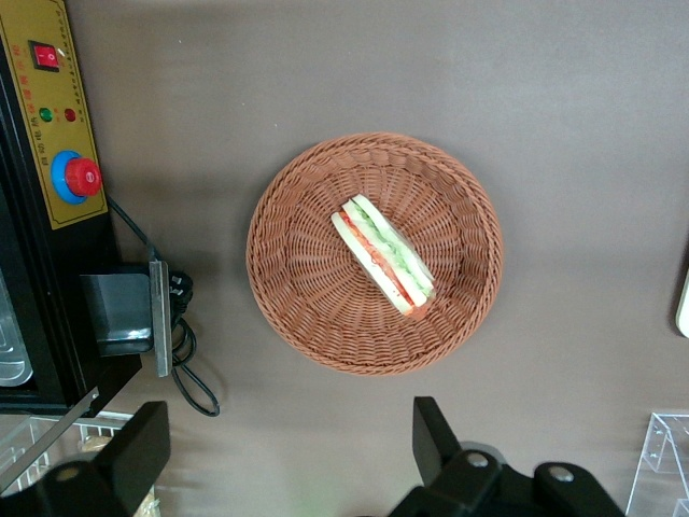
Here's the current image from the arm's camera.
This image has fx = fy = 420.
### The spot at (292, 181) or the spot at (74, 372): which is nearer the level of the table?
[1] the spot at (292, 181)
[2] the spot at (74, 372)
1

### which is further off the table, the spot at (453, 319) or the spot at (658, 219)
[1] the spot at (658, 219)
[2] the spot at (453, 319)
2

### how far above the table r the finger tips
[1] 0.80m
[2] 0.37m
2

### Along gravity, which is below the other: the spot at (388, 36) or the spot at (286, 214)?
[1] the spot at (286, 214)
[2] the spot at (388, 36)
2

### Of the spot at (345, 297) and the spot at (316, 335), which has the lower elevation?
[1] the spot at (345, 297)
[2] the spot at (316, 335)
1

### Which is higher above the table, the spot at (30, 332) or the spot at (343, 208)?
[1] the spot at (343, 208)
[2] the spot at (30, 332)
2

